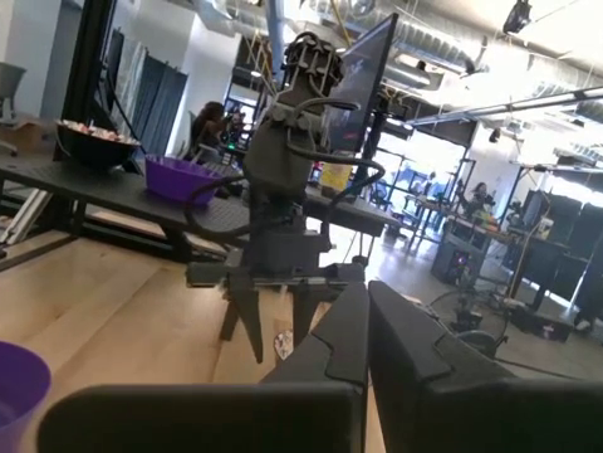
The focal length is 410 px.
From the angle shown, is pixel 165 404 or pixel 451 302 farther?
pixel 451 302

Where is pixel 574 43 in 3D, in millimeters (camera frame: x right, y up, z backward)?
(2388, 1599, -3415)

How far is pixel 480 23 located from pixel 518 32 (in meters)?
0.353

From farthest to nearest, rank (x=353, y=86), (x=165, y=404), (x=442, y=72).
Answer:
(x=442, y=72) → (x=353, y=86) → (x=165, y=404)

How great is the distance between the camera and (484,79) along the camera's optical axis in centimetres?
422.4

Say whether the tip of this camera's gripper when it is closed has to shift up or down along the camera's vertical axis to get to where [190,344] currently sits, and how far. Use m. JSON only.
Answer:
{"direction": "down", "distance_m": 0.122}

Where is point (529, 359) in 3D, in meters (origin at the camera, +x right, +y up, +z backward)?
(1.641, -0.954, -2.825)

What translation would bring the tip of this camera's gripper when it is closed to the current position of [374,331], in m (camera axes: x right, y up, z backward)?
(-0.002, -0.003, 0.023)

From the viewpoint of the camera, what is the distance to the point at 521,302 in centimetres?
363.1

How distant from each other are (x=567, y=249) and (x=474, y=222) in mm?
880

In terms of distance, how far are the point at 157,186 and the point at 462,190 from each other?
4.213 metres

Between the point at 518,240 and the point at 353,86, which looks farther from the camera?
the point at 518,240

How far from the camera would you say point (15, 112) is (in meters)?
3.985

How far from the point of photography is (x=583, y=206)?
3.785 m

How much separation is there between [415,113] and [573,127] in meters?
1.667

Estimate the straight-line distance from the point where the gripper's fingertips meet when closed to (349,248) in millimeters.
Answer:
1395

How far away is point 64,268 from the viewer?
0.605m

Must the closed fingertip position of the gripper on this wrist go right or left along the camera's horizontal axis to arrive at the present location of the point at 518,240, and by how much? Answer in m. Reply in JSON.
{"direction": "right", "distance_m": 2.043}

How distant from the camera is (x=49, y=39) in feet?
13.389

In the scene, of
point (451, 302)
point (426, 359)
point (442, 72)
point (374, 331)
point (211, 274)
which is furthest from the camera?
point (442, 72)

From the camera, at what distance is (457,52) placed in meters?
3.724

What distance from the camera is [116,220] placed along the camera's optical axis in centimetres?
80.2

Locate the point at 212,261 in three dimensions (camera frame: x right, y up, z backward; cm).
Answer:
(-16.0, -6.3, -76.0)

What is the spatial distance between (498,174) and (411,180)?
0.912 m

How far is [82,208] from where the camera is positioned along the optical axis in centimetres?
73.1

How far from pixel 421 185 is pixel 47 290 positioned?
13.860ft

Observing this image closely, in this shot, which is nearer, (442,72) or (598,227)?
(598,227)
